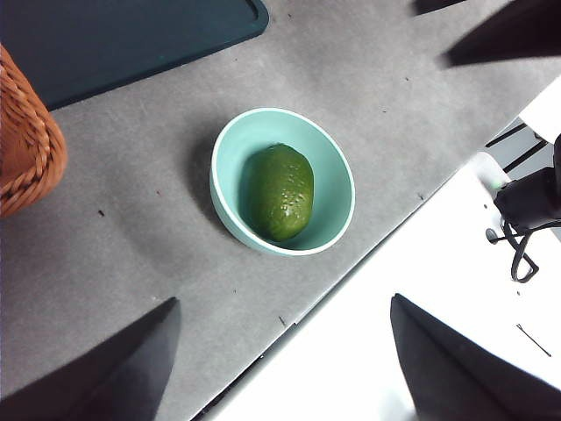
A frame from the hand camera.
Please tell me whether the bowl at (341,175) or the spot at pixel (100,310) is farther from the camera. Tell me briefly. The bowl at (341,175), by depth.
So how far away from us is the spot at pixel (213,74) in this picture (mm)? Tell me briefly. Depth: 370 millimetres.
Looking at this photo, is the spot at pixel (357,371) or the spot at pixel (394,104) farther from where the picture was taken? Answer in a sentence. The spot at pixel (394,104) is farther.
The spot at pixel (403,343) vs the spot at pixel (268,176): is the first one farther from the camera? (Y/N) N.
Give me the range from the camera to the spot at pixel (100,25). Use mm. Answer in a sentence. It's 329 millimetres away.
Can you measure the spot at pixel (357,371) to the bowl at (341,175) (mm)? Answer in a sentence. They're about 164 millimetres apart.
